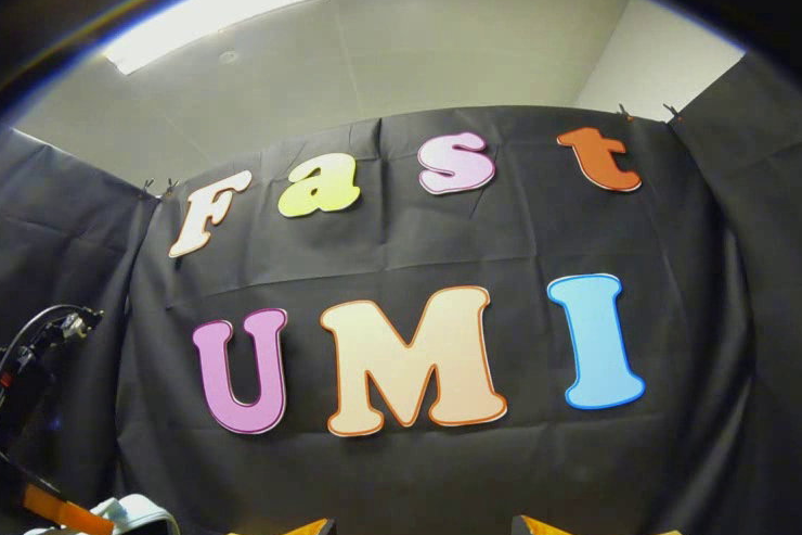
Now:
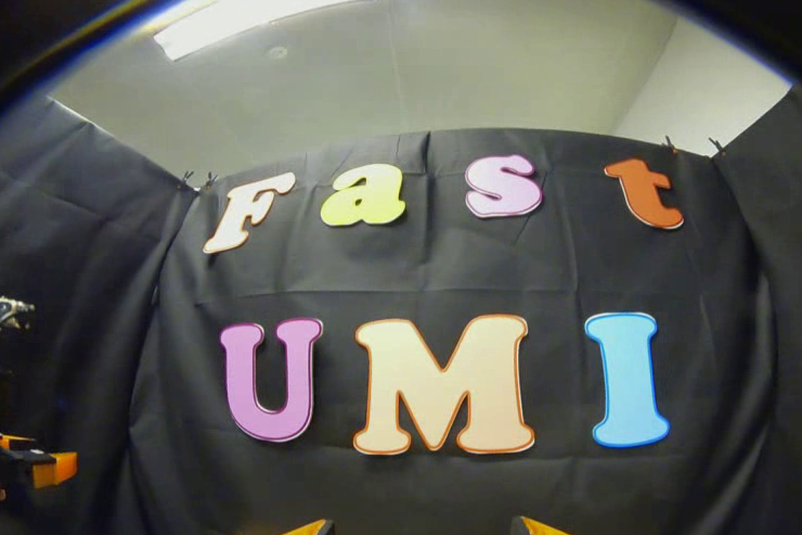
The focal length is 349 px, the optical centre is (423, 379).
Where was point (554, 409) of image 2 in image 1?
[524, 375]
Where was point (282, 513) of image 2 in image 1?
[271, 506]
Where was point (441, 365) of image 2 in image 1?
[406, 341]
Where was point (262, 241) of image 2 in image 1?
[224, 239]
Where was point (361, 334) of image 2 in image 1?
[326, 319]
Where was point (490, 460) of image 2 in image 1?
[465, 432]
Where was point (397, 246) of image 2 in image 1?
[354, 230]
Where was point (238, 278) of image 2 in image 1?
[204, 278]
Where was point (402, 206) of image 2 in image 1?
[357, 192]
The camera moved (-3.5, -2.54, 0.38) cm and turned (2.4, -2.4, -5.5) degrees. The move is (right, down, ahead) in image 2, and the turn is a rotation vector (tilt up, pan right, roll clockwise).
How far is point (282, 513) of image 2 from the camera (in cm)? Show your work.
Match in image 1: (271, 506)
Lens distortion: too large to triangulate
Estimated depth ≈ 75.7 cm
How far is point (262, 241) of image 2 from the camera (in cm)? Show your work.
Match in image 1: (224, 239)
Lens distortion: too large to triangulate
Estimated depth ≈ 86.0 cm
